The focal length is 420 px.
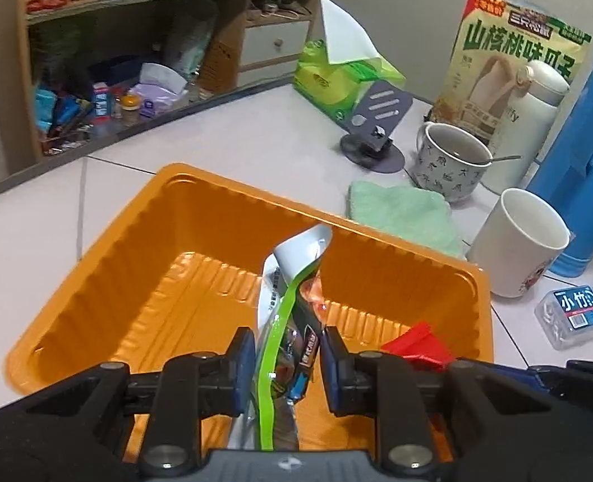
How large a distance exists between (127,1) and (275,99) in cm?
45.2

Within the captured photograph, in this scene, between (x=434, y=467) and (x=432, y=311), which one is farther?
(x=432, y=311)

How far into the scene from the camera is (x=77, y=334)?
0.745 ft

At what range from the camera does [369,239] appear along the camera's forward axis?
1.030 feet

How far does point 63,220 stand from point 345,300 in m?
0.264

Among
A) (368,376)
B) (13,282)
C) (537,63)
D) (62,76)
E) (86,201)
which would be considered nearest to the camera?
(368,376)

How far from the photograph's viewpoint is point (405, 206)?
41.7 centimetres

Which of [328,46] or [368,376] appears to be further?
[328,46]

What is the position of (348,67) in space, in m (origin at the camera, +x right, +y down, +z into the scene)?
(0.069, -0.230, 0.522)

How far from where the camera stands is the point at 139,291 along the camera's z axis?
293 mm

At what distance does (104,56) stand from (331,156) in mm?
976

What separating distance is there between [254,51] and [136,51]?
1.304ft

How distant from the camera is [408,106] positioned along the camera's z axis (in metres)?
0.462

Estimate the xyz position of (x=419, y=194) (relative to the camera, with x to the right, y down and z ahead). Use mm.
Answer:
(132, -49, 434)

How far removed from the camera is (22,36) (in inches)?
22.68

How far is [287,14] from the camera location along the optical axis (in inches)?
44.38

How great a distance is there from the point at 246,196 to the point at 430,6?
0.963 meters

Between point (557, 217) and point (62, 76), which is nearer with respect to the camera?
point (557, 217)

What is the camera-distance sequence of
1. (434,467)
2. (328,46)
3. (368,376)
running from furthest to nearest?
(328,46)
(368,376)
(434,467)

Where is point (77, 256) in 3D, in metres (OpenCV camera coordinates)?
(-0.186, 0.013, 0.322)

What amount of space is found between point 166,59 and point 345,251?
3.461 ft

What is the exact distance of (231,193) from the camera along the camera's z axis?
1.048 feet

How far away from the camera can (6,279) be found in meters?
0.285
